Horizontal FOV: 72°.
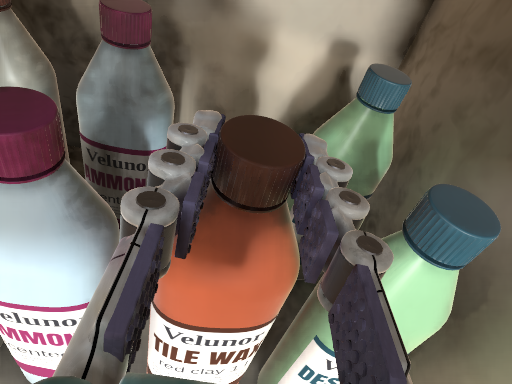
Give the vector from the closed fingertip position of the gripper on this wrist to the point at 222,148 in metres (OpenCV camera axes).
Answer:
(-0.013, -0.005, -0.013)

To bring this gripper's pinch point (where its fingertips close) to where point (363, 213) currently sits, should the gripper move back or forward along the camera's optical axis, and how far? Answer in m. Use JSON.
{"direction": "back", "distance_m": 0.034}

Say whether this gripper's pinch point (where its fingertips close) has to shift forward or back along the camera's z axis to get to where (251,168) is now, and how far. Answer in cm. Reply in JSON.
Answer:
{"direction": "back", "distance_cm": 1.8}

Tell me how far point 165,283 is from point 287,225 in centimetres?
6.7

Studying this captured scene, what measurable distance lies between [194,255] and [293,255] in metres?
0.050

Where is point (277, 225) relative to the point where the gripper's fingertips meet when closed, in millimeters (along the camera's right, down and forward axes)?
(10, 27, 12)

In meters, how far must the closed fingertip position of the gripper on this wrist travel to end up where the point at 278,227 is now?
0.032

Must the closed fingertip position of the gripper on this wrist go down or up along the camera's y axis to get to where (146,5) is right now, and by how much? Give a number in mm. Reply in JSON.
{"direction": "up", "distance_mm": 126}

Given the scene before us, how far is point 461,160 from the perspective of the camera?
10.69 inches

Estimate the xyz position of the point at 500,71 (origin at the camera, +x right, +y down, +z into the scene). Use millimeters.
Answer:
(175, -86, 250)

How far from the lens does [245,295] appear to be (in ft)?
0.570

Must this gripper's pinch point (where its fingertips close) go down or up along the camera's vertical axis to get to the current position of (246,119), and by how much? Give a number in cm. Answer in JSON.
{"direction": "up", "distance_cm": 1.9}

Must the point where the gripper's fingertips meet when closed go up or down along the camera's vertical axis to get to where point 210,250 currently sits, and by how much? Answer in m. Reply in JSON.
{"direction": "down", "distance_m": 0.038}

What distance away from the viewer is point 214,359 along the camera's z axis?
0.225 meters

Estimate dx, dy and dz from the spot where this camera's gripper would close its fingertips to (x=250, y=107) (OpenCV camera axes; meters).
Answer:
(-0.007, -0.098, 0.305)

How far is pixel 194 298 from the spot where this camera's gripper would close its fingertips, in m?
0.075

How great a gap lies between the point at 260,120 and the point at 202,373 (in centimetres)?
18.3

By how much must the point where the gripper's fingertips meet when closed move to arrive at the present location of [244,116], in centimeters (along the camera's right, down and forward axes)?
(-0.5, -2.1, 0.1)

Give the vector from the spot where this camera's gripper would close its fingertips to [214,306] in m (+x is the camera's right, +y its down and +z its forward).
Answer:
(-0.021, 0.070, 0.029)

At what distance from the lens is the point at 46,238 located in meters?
0.167
